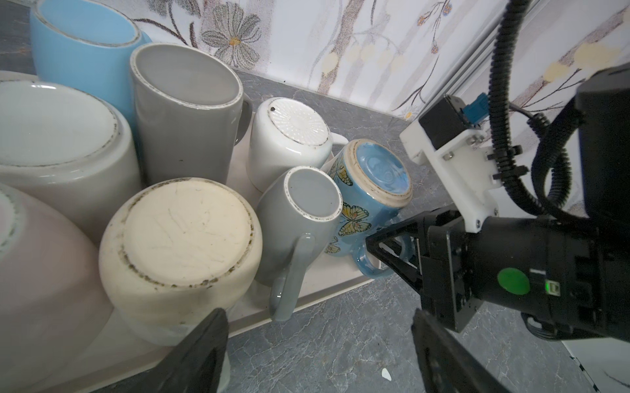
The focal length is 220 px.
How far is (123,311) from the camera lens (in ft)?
0.364

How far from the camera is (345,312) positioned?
0.245 metres

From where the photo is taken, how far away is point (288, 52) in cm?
45.9

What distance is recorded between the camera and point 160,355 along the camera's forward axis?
16.1cm

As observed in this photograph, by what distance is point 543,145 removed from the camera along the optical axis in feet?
0.419

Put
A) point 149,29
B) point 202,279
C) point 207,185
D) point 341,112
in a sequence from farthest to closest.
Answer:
1. point 341,112
2. point 149,29
3. point 207,185
4. point 202,279

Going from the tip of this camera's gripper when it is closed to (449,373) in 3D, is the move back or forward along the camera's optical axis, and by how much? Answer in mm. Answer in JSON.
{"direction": "back", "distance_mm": 26}

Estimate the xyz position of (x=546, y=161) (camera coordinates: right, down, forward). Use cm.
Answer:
(13.0, -1.8, 12.8)

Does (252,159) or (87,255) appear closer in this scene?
(87,255)

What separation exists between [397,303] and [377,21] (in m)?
0.518

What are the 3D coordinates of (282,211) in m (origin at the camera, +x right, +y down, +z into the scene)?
(-0.029, 0.012, 0.163)

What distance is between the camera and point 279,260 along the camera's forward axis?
17.8cm

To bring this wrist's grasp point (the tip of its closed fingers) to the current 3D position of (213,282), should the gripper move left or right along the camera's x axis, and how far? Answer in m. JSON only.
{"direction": "left", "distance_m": 0.057}

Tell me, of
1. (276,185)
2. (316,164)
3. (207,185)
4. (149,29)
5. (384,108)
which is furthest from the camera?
(384,108)

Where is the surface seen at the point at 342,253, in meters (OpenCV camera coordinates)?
(0.025, 0.069, 0.270)

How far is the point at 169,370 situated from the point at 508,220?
7.57 inches

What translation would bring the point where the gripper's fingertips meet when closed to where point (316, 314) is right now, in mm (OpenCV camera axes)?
(-5, 67, 136)

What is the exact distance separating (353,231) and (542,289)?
0.466 ft

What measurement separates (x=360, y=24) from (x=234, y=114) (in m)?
0.423

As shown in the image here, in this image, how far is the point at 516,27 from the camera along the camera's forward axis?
0.115 m

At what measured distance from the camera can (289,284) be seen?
16.9cm

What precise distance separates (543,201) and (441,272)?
0.072 m

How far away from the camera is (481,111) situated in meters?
0.150

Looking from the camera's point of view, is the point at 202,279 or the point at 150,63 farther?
the point at 150,63

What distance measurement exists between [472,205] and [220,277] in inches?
6.50

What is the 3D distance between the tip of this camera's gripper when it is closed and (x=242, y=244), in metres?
0.067

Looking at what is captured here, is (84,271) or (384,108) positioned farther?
(384,108)
